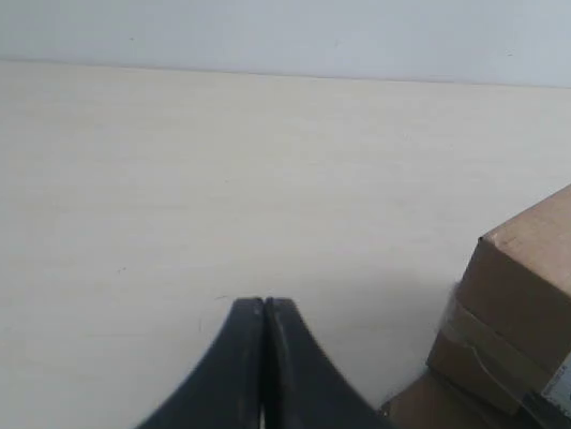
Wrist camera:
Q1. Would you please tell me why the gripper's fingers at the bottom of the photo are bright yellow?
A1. The gripper's fingers are actually dark, close to black, rather than bright yellow.

Q2. Estimate how far from the lens the spot at pixel (100, 53) is. In meters, please. Leave out the unit.
A2. 0.618

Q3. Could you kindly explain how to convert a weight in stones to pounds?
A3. Multiply the number of stones by 14 to get pounds.

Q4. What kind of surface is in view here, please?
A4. A pale, flat surface

Q5. I need the actual distance from the spot at pixel (177, 402) to the box seen at (543, 274), not the on-screen one. In meters, please. Leave out the unit.
A5. 0.228

Q6. What's the depth to the spot seen at (437, 412), in meters? Leave out the unit.
A6. 0.310

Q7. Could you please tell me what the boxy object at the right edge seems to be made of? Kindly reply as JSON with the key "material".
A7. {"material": "cardboard"}

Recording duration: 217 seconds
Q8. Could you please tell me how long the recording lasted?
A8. 217 seconds

Q9. Depth estimate for the box seen at (543, 274), please. In meters, please. Leave out the unit.
A9. 0.258

